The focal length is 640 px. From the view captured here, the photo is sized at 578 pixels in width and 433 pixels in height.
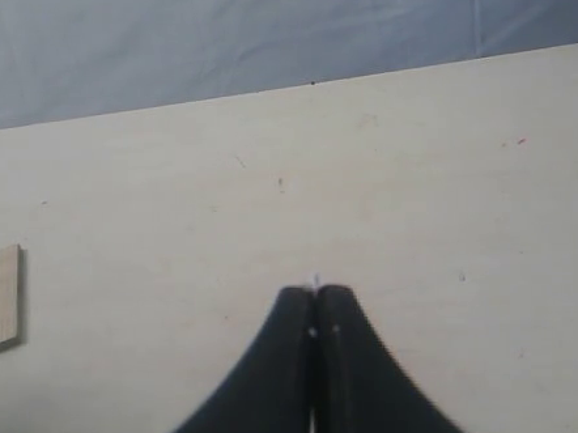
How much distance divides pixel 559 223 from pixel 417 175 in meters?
0.118

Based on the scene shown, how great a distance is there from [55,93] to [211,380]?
0.651 meters

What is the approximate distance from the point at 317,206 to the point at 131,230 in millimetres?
150

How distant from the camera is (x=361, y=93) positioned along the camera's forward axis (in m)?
0.654

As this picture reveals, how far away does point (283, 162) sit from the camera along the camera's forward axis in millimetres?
566

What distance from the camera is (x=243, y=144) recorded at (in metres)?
0.608

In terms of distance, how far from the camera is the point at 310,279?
0.433 metres

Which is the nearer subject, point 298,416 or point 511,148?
point 298,416

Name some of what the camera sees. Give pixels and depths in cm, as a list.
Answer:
- stick [7, 296]: 47.9 cm

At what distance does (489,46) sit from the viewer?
2.692 ft

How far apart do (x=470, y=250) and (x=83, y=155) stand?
0.406 m

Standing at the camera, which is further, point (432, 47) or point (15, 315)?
point (432, 47)

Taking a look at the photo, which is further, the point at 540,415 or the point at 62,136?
the point at 62,136

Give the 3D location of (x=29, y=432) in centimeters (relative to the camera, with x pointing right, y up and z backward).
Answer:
(-14.3, -11.8, -37.9)

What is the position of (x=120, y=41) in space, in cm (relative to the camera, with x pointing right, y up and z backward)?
(-22.5, 23.5, -86.2)

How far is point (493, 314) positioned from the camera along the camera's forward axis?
1.238ft

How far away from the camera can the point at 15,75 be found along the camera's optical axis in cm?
89.2

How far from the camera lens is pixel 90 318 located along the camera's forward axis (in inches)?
17.54
